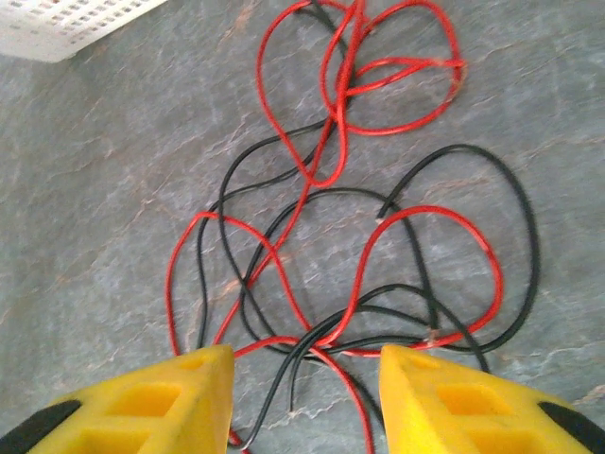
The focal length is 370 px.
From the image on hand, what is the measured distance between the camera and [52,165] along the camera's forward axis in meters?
0.350

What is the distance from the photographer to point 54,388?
12.33 inches

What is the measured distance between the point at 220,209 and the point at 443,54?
0.149m

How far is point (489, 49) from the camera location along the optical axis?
0.173 m

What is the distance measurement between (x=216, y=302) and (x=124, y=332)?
9.5 cm

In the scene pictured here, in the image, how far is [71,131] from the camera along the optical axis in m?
0.340

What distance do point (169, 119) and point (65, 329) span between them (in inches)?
7.95

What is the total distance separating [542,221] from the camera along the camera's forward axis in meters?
0.156

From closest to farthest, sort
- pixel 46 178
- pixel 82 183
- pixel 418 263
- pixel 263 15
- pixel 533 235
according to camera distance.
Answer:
pixel 533 235, pixel 418 263, pixel 263 15, pixel 82 183, pixel 46 178

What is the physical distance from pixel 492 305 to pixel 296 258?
4.02 inches

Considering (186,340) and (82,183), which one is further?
(82,183)

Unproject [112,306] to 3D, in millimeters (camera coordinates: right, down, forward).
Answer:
(-152, 65, 287)

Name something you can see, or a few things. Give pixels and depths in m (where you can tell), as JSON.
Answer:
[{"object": "tabletop", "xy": [86, 209], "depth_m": 0.316}, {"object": "red cables", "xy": [430, 209]}]

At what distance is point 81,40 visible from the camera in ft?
1.027

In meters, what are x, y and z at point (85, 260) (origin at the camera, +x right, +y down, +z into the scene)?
(-0.186, 0.031, 0.309)

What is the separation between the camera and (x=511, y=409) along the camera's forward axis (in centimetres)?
6.2

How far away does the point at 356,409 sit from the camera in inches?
7.32
